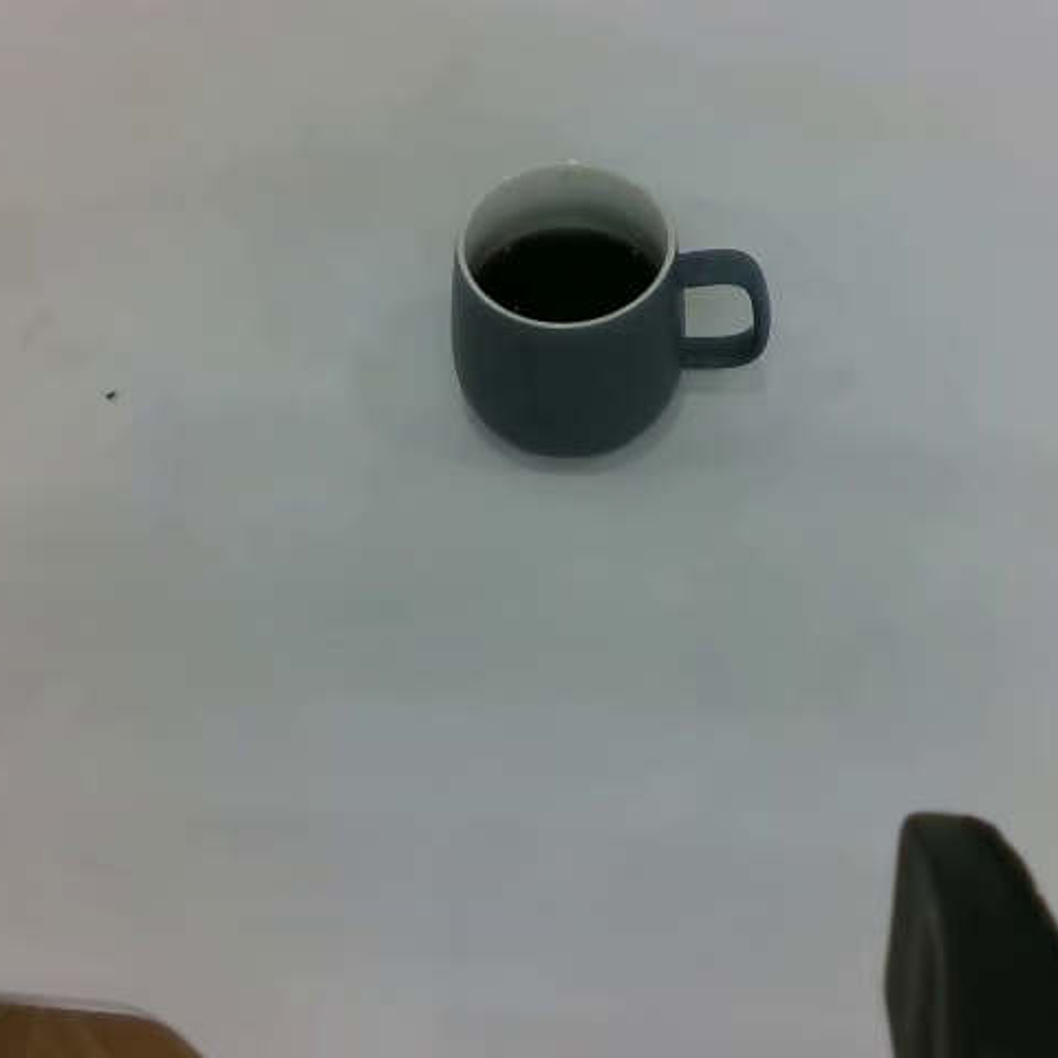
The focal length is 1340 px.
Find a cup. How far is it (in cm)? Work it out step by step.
Position in the image: (563, 384)
Edges: (510, 176), (663, 411)
Span in pixels = √((663 − 510)² + (411 − 176)²) = 280 px
Physical span ≈ 11.3 cm
Distance = focal length × physical span / span in pixels = 1340 × 11.3 / 280 = 54.1 cm
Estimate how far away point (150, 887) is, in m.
0.481
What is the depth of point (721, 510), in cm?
55.6
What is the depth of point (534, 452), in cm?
56.8
